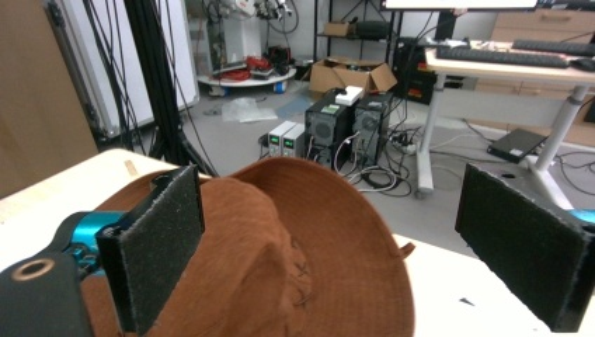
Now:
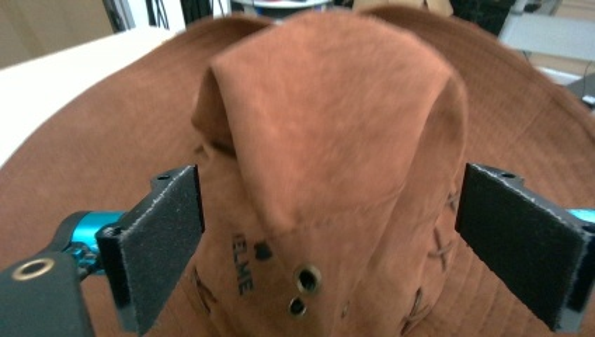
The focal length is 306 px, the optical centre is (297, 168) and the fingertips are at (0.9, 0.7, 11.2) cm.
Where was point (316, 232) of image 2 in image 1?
out of view
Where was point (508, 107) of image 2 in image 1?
[352, 225]
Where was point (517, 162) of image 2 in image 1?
[352, 266]
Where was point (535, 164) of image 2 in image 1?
[361, 268]
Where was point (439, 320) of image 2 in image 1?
out of view
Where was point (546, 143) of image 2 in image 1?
[369, 253]
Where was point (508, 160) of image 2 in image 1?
[348, 265]
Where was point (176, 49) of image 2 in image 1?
[144, 184]
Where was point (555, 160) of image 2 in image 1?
[372, 266]
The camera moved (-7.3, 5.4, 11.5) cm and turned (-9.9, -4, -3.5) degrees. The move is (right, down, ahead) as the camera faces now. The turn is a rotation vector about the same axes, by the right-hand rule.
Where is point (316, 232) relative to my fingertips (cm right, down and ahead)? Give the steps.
Same point in image 1: out of view, so can't triangulate
Depth by eye: about 9.9 cm
Right of the camera = (x - centre x) * depth / focal length = (316 - 297) * 9.9 / 306 = 0.6 cm
Down from the camera = (y - centre y) * depth / focal length = (232 - 168) * 9.9 / 306 = 2.1 cm
From the fingertips = (right, down, depth) - fingertips = (0.6, 2.1, 9.9) - (0.9, 0.7, 11.2) = (-0.3, 1.4, -1.3) cm
Is that point where the fingertips would close? yes
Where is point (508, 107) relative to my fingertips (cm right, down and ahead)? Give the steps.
Same point in image 1: (352, 225)
Lens distortion: small
Without the rotation = (352, 225) rotated by (9.9, 4, 3.5) degrees = (371, 176)
Disparity in x = 371 - 508 = -137 px
Pixels from centre = 371 - 297 = 74 px
Depth = (focal length * move right - pixels from centre * move ahead) / disparity = (306 * (-7.3) - 74 * 11.5) / (-137) = (-2233.8 - 851) / (-137) = -3084.8 / (-137) = 22.5 cm
Right of the camera: about 15.7 cm
Down from the camera: about -4.5 cm
From the fingertips = (right, down, depth) - fingertips = (15.7, -4.5, 22.5) - (0.9, 0.7, 11.2) = (14.8, -5.2, 11.3) cm
Is that point where the fingertips would close? no
